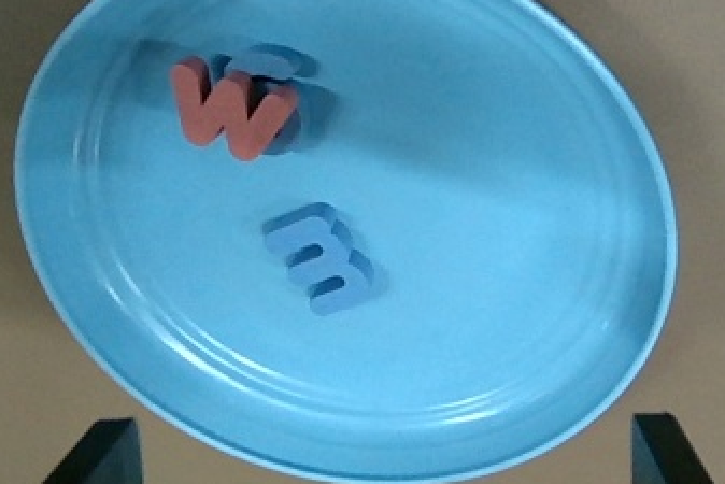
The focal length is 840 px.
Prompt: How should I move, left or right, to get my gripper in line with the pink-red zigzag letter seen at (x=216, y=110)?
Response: left

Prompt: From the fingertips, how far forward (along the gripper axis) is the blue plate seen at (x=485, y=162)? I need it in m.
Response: 0.088 metres

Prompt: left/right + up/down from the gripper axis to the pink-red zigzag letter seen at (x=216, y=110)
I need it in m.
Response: left by 0.052 metres and up by 0.055 metres

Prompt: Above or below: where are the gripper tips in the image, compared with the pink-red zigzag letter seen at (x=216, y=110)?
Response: below

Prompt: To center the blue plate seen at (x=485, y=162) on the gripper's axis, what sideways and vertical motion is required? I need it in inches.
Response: right by 0.9 inches and up by 1.5 inches

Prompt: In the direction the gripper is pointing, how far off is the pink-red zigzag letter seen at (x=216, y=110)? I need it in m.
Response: 0.076 metres

